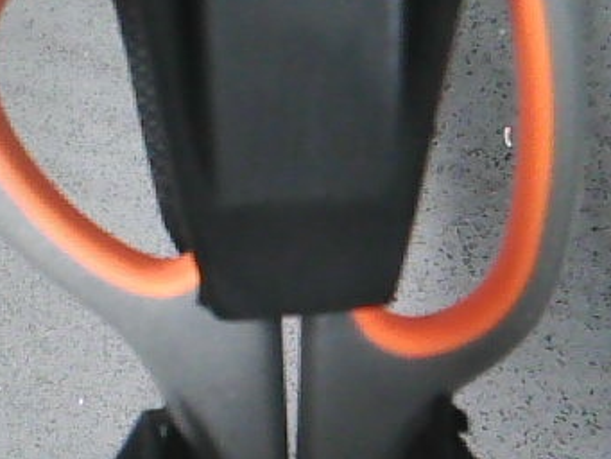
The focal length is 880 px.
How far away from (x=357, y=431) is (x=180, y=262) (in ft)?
0.100

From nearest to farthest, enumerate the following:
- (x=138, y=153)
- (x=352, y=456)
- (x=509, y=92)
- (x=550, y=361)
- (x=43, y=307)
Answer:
(x=352, y=456) → (x=550, y=361) → (x=509, y=92) → (x=138, y=153) → (x=43, y=307)

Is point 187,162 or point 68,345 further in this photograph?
point 68,345

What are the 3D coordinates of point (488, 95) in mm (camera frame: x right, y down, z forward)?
(79, -58, 383)

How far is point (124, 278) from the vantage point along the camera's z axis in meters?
0.110

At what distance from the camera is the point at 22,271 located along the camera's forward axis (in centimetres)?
55.4

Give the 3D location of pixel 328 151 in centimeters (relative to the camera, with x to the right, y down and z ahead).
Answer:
(0.2, -0.8, 9.2)

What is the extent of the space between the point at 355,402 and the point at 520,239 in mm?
29

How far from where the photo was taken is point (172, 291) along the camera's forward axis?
0.355 ft

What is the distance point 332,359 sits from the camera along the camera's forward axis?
10.9cm

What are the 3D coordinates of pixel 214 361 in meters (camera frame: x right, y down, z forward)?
(-0.011, 0.016, 0.110)

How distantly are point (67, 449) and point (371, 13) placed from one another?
18.68 inches

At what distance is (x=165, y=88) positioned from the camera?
92 millimetres

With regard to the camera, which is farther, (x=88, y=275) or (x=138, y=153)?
(x=138, y=153)

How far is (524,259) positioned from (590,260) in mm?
252

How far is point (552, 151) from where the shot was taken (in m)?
0.106

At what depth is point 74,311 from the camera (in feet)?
1.713

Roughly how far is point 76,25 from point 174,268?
0.478m

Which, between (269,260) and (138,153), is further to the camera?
(138,153)

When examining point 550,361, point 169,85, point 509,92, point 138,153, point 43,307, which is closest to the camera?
point 169,85

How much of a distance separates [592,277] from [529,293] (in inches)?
9.83

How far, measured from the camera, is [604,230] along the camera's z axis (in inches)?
13.66

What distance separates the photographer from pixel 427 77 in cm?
8.9
